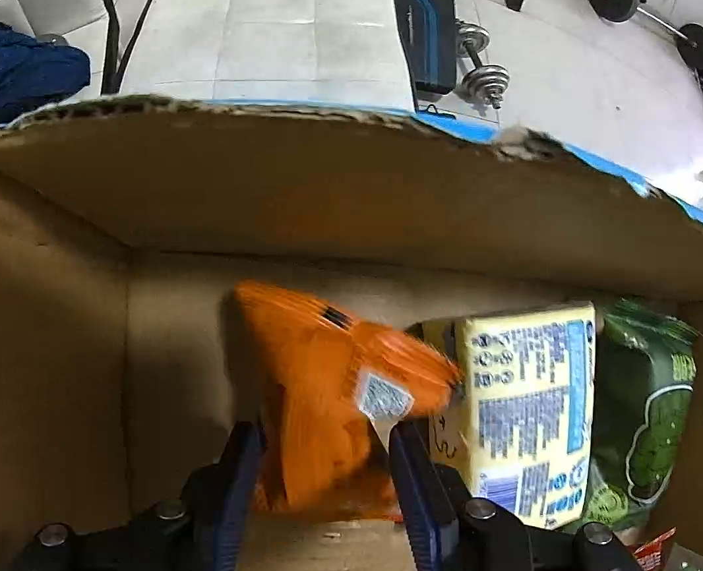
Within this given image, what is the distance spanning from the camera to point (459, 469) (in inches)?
5.35

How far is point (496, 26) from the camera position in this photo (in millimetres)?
1405

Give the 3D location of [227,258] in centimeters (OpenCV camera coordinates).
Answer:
(-5.0, -1.1, 15.5)

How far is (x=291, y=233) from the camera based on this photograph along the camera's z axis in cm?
12.0

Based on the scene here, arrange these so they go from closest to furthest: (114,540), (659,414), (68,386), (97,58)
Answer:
(114,540)
(68,386)
(659,414)
(97,58)

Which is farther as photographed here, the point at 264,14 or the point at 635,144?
the point at 635,144

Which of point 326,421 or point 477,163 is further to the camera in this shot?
point 326,421

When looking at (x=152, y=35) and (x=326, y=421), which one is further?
(x=152, y=35)

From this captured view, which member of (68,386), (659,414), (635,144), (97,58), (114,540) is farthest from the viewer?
(635,144)

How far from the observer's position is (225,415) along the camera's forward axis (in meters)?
0.149

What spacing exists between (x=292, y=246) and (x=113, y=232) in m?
0.064

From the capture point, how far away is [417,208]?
92 millimetres

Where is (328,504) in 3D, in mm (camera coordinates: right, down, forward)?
(-7, 67, 109)

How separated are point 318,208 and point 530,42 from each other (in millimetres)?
1913

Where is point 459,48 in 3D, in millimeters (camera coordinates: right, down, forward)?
(414, -891, 1268)

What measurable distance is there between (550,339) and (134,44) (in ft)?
2.056

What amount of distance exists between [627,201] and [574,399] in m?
0.094

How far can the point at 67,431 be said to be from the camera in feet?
0.314

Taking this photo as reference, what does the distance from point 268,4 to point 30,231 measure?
0.654 metres

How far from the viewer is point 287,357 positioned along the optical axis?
0.114 meters

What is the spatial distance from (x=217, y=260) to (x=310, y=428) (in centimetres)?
8.1

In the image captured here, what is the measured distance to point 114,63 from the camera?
437mm

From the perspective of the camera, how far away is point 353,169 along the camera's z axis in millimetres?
72
